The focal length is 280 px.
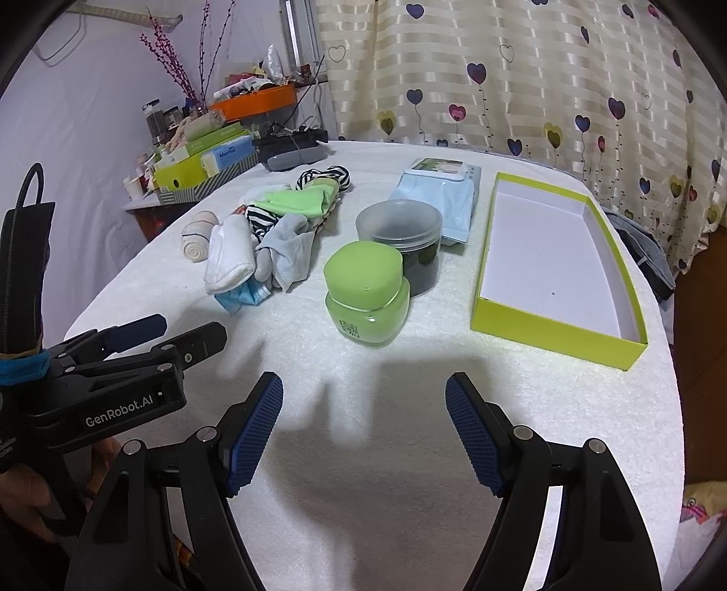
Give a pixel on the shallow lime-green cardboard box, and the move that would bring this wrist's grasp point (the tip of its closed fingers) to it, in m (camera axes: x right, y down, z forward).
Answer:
(560,337), offset (0.140, -0.014, 0.033)

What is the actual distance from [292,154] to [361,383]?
0.508 meters

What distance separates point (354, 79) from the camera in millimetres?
558

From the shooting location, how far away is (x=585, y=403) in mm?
141

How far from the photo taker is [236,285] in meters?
0.216

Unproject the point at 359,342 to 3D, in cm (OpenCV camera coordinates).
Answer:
(-0.2, 2.7, 20.2)

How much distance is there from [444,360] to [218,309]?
0.211m

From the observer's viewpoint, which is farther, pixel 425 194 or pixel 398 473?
pixel 425 194

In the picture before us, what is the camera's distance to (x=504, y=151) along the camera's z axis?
603 millimetres

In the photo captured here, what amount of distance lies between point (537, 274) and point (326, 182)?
28.2 cm

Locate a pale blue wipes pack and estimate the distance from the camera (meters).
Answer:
(436, 195), 0.244 meters

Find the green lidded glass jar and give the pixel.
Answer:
[365, 293]

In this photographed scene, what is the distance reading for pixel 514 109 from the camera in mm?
498

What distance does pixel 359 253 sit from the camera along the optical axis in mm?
184

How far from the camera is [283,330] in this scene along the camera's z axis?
0.224 metres

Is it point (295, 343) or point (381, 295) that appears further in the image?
point (295, 343)

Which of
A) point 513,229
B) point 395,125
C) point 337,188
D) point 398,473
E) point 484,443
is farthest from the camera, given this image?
point 395,125

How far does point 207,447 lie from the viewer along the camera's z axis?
65 mm

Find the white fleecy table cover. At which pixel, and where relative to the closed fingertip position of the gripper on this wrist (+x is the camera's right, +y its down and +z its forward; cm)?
(364,409), offset (0.1, 3.0, 4.0)

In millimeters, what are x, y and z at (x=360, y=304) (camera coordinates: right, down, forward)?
(-1, 0, 171)

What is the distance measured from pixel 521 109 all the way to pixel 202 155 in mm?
820
